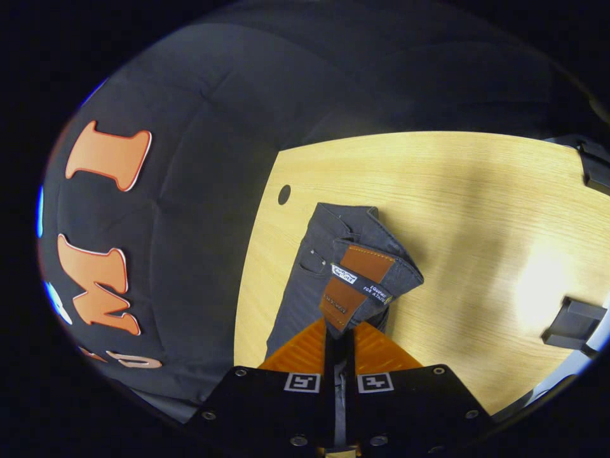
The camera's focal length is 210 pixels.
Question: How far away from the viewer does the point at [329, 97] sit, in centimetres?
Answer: That's 48.5 cm.

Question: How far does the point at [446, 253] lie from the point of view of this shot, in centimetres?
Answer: Depth: 18.6 cm.

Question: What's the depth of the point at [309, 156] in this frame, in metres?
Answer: Its depth is about 0.428 m.

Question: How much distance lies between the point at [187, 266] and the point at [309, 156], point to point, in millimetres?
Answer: My estimate is 436 mm.

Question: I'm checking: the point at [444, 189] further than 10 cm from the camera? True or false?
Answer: true

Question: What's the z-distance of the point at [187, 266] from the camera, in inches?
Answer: 18.6 in from the camera.

